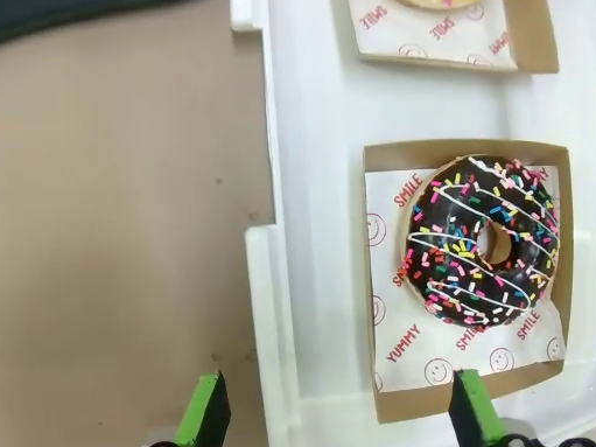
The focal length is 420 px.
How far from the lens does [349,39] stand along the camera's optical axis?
0.704ft

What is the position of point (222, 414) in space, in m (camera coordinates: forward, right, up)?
(0.128, -0.026, -0.063)

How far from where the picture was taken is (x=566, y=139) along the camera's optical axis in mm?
239

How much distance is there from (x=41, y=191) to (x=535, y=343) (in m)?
0.310

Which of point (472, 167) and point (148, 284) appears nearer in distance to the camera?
point (472, 167)

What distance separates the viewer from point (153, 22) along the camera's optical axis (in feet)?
0.676

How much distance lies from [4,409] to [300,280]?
21.2 cm

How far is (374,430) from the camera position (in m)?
0.232

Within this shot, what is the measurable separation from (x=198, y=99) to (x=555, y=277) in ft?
0.750

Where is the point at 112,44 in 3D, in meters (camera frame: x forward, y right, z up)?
(0.204, -0.103, 0.100)

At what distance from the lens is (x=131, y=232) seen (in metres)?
0.211

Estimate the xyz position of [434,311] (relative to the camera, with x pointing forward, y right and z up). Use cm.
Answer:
(20.3, 6.9, -4.4)

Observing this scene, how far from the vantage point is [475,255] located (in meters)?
0.192

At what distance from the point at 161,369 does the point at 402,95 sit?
0.668 feet

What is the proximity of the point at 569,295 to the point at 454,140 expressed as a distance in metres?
0.120

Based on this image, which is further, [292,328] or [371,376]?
[371,376]

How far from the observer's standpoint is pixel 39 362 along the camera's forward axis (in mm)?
207

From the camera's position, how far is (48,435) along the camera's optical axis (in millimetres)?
209

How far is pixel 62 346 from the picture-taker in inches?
8.22

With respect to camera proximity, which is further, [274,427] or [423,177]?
[423,177]

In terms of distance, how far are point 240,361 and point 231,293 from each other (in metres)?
0.039
